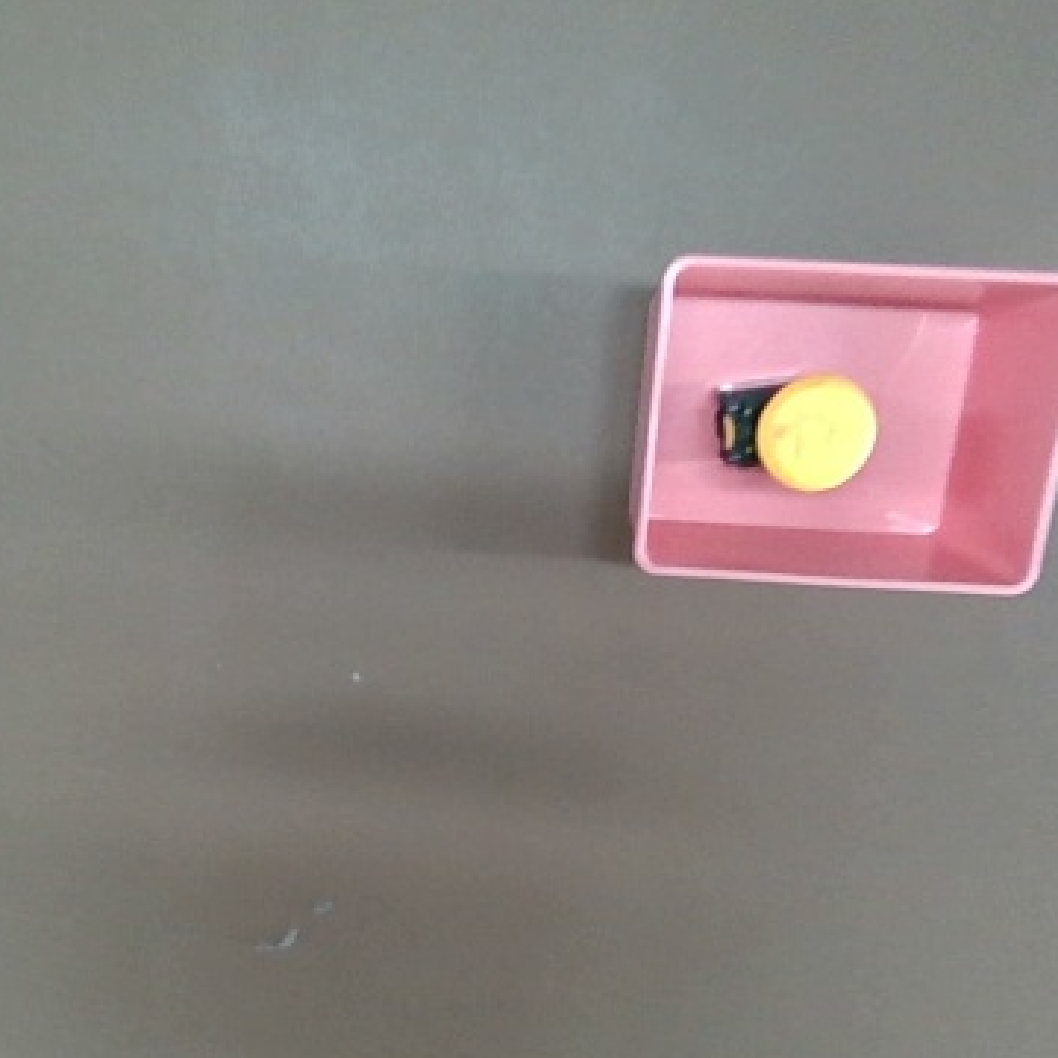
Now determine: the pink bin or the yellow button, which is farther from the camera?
The pink bin, it's more distant.
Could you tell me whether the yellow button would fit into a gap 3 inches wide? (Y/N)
Y.
